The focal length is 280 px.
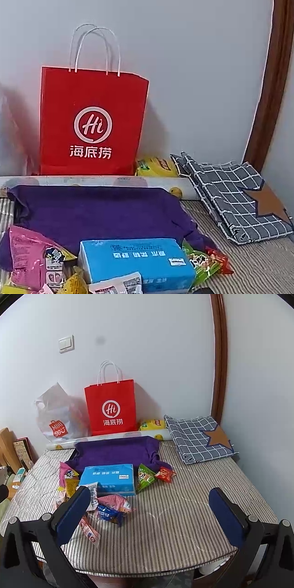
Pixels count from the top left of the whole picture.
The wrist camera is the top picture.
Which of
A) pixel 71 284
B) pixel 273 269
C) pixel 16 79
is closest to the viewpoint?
pixel 71 284

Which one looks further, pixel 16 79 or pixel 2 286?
pixel 16 79

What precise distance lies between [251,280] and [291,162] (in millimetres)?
472

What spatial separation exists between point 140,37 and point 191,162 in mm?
340

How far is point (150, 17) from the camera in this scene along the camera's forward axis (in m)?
0.681

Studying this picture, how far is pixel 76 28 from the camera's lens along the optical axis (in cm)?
62.7

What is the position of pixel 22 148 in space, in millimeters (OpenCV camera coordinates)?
(-277, -3, 599)

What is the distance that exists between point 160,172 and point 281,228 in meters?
0.348

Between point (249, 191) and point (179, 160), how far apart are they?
21.9cm

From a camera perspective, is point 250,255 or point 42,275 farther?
point 250,255

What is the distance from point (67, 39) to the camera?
630mm

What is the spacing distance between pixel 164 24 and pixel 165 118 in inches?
10.28

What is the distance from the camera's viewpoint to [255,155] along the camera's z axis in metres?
0.925

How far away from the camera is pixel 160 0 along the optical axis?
0.672 metres

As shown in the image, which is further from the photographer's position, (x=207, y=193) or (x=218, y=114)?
(x=218, y=114)

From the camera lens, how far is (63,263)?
1.119ft

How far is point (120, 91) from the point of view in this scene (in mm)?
617

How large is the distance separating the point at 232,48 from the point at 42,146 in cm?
60.9

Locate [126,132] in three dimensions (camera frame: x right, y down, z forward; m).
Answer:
(-0.047, -0.033, 0.653)

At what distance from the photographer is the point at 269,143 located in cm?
89.7

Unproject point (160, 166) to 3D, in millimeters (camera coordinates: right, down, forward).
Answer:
(35, 51, 767)

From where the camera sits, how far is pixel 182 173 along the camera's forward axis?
780 mm

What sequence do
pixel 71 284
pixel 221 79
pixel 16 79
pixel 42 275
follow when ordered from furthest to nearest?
pixel 221 79, pixel 16 79, pixel 42 275, pixel 71 284
